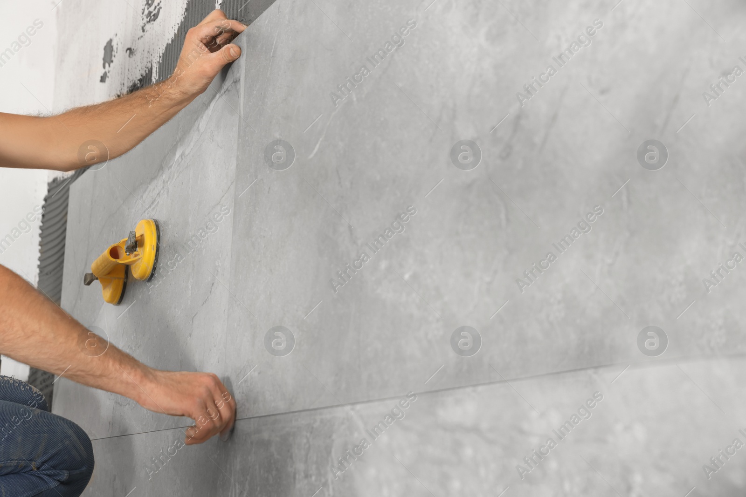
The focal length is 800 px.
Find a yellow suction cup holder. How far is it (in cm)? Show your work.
Position in the image: (124, 258)
Edges: (101, 293), (158, 227)
Apparent span = √((158 - 101)² + (293 - 227)²) = 87 px
Actual span ≈ 13.0 cm
Depth = focal length · actual span / apparent span = 800 · 13.0 / 87 = 119.5 cm
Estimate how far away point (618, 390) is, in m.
0.603
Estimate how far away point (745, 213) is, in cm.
57.2
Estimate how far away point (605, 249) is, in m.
0.621
